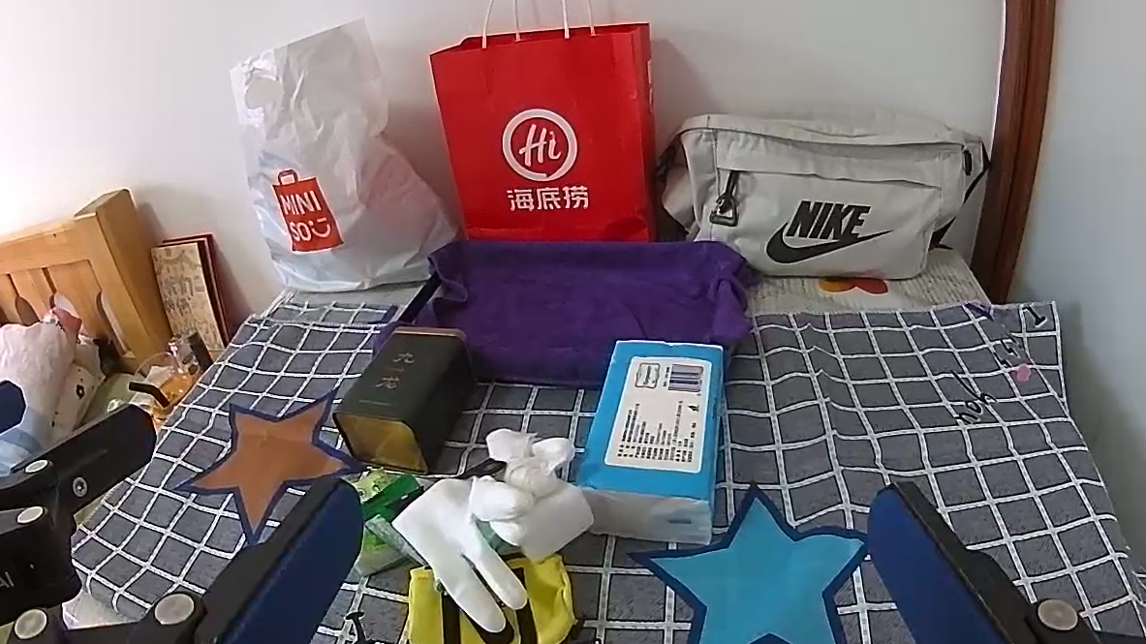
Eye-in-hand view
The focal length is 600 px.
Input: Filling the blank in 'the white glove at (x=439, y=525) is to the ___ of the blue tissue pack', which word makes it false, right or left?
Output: Right.
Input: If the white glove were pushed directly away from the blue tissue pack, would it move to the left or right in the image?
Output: Left.
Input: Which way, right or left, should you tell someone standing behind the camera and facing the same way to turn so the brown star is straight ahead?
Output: Left.
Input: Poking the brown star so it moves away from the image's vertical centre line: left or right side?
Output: Right.
